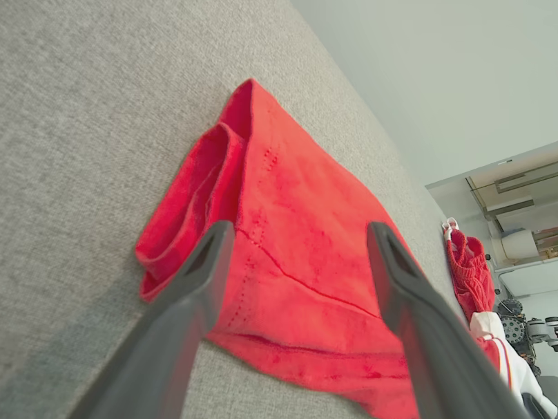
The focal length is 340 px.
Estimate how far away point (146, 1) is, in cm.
15.3
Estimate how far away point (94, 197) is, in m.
0.115
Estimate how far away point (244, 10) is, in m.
0.224
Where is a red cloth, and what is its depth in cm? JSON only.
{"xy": [258, 178], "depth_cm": 14.0}
